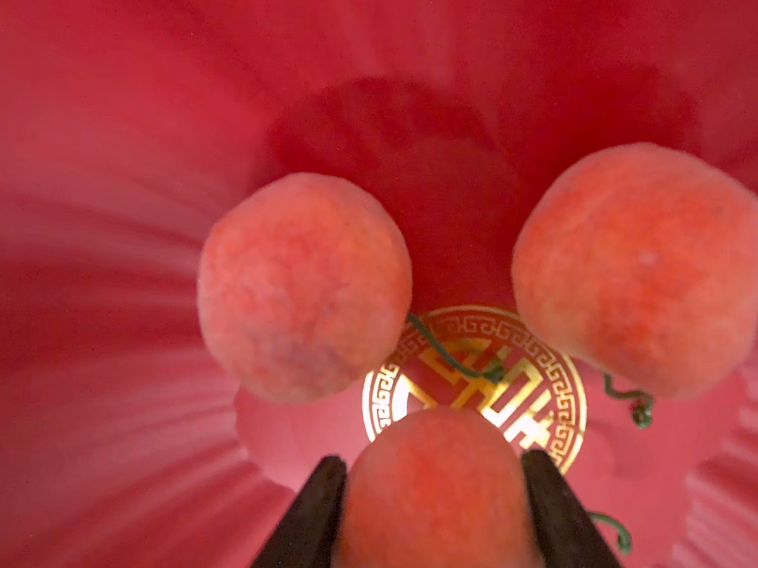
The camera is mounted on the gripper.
1. Which direction, right or left, takes the gripper closer to the gold emblem seen at (534, 404)?
[1] left
[2] right
2
2. hey, in this photo is the gold emblem seen at (534, 404) on the left or right side of the peach seen at (303, 285)?
[1] left
[2] right
2
3. moving the gripper 0.83 cm forward: do the fingertips end up past the gold emblem seen at (534, 404)?
[1] No
[2] Yes
1
4. is the peach seen at (303, 285) down or up from the gold emblem seen at (534, 404) in the frame
[1] down
[2] up
2
5. depth relative to the camera, the gold emblem seen at (534, 404) vs the peach seen at (303, 285): farther or closer?
[1] closer
[2] farther
2
